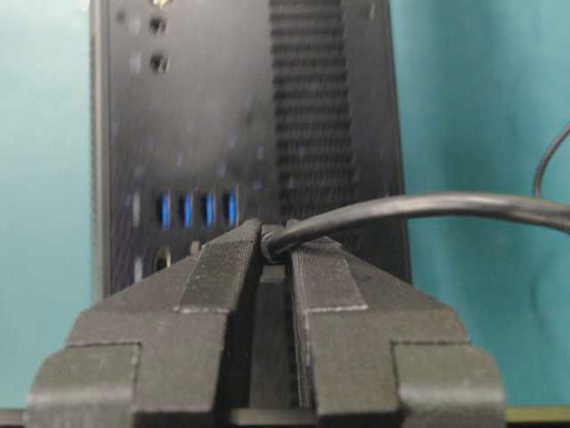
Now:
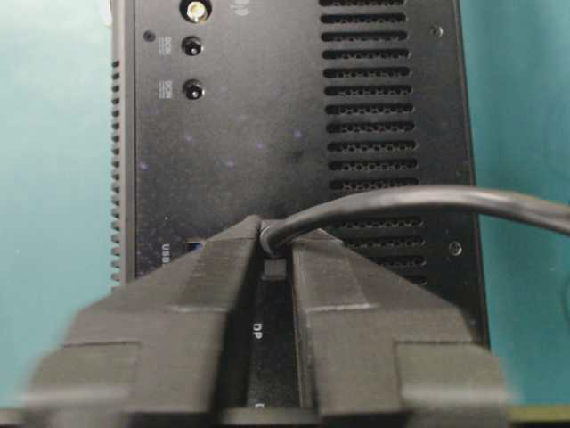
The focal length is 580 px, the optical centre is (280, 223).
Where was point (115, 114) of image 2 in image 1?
[92, 87]
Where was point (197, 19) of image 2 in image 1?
[162, 3]
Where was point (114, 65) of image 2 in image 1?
[91, 44]
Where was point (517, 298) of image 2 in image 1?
[468, 267]
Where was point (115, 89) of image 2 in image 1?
[92, 64]
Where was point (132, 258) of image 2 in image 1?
[106, 207]
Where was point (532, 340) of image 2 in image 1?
[482, 306]
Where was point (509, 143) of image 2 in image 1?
[461, 125]
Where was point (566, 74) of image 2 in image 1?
[514, 63]
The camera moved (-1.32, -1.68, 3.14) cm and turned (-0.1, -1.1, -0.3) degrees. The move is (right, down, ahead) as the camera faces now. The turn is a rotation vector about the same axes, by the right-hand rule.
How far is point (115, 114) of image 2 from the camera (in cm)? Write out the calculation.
In image 1: (92, 87)
Lens distortion: small
Without the rotation = (92, 87) rotated by (0.1, 1.1, 0.3) degrees = (105, 86)
Disparity in y = 86 - 114 = -28 px
Pixels from centre = 86 - 223 = -137 px
Depth = (focal length × move down - pixels from centre × move ahead) / disparity = (580 × (-1.68) - (-137) × 3.14) / (-28) = (-974.4 - (-430.18)) / (-28) = -544.22 / (-28) = 19.4 cm
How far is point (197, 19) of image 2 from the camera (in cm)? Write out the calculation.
In image 1: (162, 3)
Lens distortion: small
Without the rotation = (162, 3) rotated by (0.1, 1.1, 0.3) degrees = (175, 2)
Disparity in x = 175 - 197 = -22 px
Pixels from centre = 175 - 280 = -105 px
Depth = (focal length × move right - pixels from centre × move ahead) / disparity = (580 × (-1.32) - (-105) × 3.14) / (-22) = (-765.6 - (-329.7)) / (-22) = -435.9 / (-22) = 19.8 cm
